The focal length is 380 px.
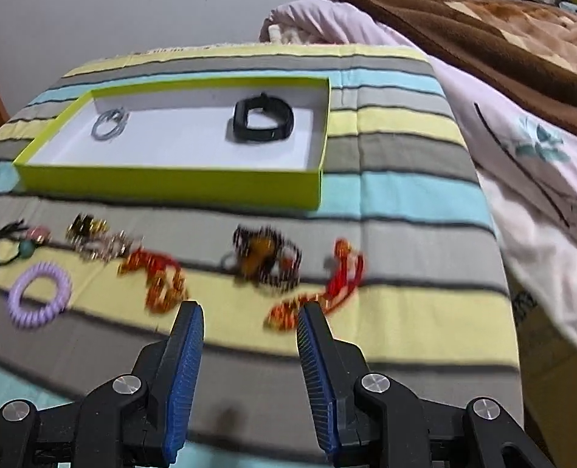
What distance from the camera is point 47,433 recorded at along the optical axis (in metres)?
0.060

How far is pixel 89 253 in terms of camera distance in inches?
9.41

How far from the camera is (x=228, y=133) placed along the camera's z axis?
33.3cm

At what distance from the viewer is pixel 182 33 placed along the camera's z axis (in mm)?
1244

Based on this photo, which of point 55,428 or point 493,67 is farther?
point 493,67

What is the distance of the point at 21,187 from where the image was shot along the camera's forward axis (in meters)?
0.301

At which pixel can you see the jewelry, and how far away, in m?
(152,272), 0.220 m

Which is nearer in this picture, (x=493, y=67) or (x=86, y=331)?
(x=86, y=331)

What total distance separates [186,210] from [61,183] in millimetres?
124

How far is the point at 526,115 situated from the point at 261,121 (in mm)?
372

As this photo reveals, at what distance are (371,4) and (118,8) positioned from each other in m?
0.971

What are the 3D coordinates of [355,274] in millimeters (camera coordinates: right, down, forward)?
(40, 24, 218)

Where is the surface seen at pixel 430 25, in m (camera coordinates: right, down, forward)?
(0.284, -0.392, 0.601)

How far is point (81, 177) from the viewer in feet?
0.878

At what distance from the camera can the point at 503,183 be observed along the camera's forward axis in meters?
0.434

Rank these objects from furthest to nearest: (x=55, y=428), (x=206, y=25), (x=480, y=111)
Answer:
(x=206, y=25) > (x=480, y=111) > (x=55, y=428)

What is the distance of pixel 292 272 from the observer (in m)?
0.220

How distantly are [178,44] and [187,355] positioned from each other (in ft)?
4.780
